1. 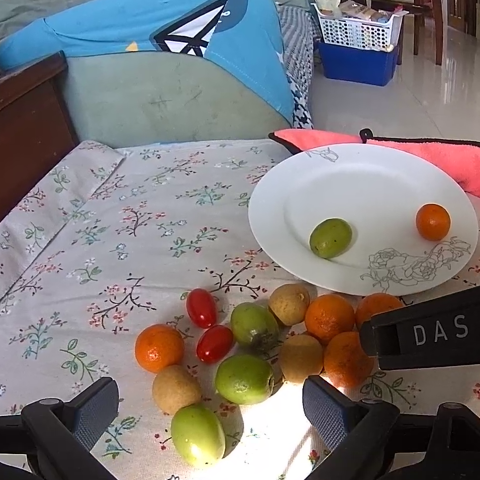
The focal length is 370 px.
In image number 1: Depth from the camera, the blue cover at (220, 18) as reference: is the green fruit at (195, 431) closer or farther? closer
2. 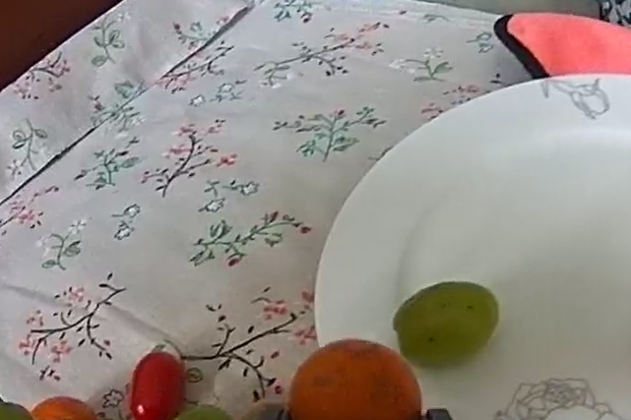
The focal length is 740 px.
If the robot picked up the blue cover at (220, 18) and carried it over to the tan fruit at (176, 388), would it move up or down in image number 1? down
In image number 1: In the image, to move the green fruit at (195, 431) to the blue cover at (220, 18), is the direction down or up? up
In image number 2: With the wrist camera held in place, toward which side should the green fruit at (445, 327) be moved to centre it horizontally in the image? left
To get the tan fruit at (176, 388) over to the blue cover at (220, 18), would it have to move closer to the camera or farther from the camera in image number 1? farther
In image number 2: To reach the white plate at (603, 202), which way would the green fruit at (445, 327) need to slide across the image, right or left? right
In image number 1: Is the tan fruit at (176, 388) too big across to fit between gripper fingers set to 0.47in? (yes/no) Yes.
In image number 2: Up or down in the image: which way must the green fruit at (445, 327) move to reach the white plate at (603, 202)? up
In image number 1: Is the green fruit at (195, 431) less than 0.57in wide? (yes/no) No.
